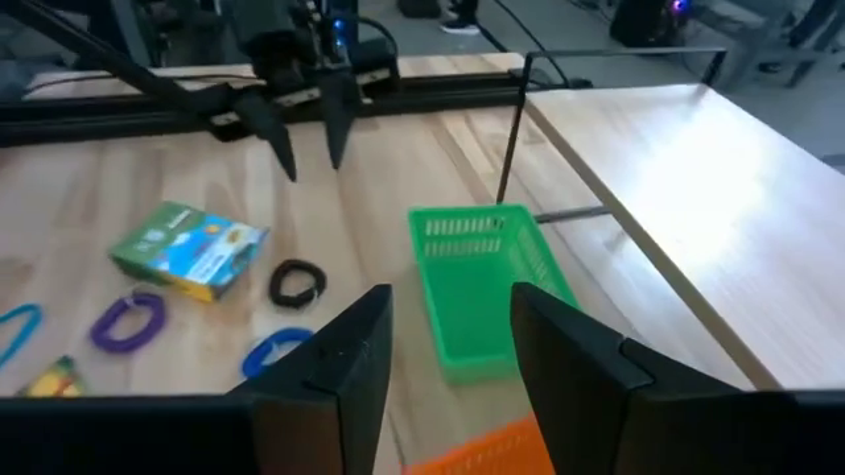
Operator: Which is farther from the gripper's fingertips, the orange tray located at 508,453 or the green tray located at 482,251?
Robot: the green tray
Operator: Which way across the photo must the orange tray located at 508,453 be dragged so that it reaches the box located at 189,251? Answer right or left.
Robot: left
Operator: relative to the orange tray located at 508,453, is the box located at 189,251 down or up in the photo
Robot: up
